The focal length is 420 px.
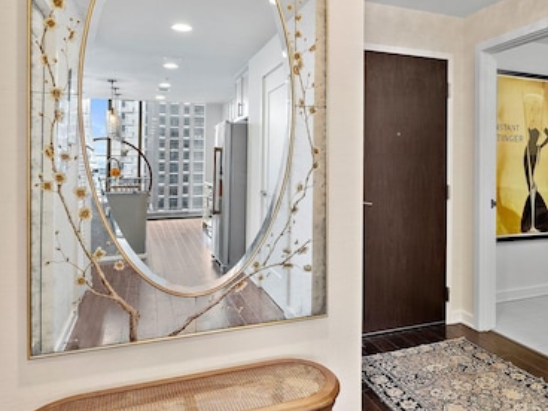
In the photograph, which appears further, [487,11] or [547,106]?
[547,106]

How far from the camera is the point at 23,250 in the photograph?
1.53m

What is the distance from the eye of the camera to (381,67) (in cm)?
325

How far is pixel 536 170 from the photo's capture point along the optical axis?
3.89 metres

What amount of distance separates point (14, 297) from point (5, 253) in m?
0.14

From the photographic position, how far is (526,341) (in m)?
3.02

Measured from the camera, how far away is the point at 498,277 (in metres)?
3.89

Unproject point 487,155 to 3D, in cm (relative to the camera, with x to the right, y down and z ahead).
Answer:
(176, -41, 324)

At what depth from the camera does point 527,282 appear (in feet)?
13.1

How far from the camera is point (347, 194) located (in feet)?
5.97

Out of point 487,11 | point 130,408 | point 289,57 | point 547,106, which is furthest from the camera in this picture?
point 547,106

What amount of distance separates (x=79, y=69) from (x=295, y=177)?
0.86m

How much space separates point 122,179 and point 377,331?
97.4 inches

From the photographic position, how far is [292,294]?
1.78m

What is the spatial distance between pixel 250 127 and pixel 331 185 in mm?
414

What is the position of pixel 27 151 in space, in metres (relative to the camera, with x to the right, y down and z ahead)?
(-0.79, -0.18, 1.51)

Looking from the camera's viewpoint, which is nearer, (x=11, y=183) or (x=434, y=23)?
(x=11, y=183)

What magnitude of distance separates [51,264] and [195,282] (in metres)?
0.48

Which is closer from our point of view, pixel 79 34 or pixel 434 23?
pixel 79 34

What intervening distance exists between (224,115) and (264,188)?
0.34 meters

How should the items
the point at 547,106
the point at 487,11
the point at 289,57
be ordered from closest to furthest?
the point at 289,57 → the point at 487,11 → the point at 547,106

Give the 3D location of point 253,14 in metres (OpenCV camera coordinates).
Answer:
(-0.07, -0.77, 1.68)

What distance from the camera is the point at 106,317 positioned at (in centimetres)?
161
